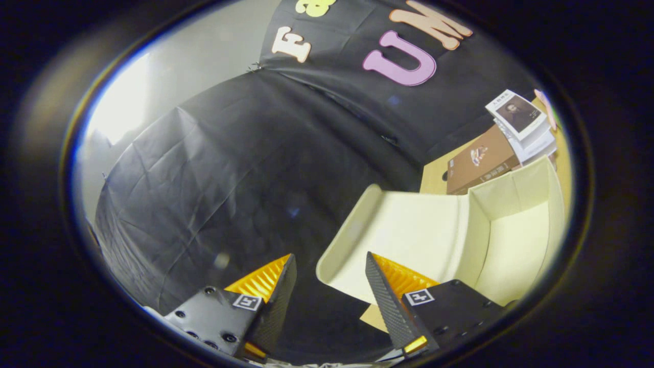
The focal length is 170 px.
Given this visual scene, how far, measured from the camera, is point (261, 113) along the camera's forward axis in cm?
67.0

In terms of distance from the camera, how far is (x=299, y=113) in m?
0.74

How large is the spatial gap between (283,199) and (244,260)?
28.4 centimetres

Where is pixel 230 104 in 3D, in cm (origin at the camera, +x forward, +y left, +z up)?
(62.3, 51.4, 50.3)

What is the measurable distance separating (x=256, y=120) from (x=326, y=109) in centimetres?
37.6

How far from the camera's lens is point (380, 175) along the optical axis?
2.614 ft

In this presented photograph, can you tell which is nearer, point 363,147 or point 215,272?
point 215,272

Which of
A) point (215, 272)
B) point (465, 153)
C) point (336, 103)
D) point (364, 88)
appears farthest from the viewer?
point (336, 103)

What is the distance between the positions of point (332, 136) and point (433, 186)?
0.52 metres

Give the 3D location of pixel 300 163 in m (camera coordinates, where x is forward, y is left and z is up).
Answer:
(0.656, 0.126, 0.126)

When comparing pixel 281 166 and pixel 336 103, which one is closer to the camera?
pixel 281 166

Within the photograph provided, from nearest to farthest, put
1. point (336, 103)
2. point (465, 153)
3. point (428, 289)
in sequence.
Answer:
point (428, 289)
point (465, 153)
point (336, 103)

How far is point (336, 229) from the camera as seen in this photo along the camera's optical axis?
2.011 feet

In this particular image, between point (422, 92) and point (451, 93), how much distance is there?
0.500 feet

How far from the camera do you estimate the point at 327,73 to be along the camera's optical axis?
28.69 inches

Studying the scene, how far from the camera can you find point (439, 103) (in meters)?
0.57

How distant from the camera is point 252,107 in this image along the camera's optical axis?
66.4 cm

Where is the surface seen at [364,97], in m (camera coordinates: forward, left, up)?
(0.781, -0.182, 0.587)

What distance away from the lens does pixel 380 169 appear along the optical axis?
822 mm

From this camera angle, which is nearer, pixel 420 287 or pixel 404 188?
pixel 420 287

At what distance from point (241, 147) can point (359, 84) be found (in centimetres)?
69.6

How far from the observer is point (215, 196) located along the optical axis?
48.0cm

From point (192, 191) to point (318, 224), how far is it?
0.49 m
